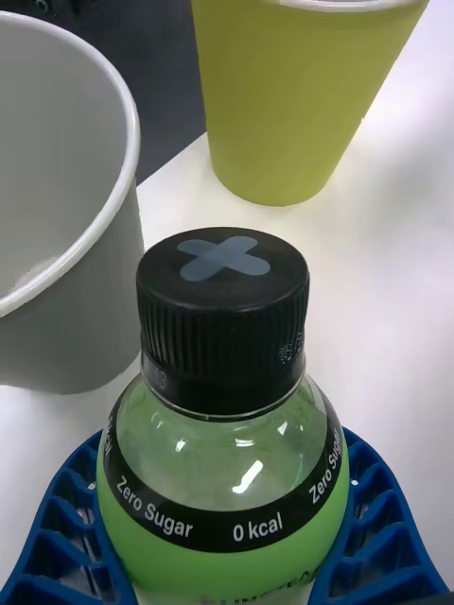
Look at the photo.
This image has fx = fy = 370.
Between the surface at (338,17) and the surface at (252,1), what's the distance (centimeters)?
5.6 centimeters
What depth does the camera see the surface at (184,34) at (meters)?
1.737 meters
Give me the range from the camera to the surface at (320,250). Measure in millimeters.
427 millimeters
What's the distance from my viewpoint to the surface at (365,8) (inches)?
9.0 inches
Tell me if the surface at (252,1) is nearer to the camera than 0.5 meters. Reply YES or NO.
YES
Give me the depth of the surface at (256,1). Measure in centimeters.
23.6 centimeters
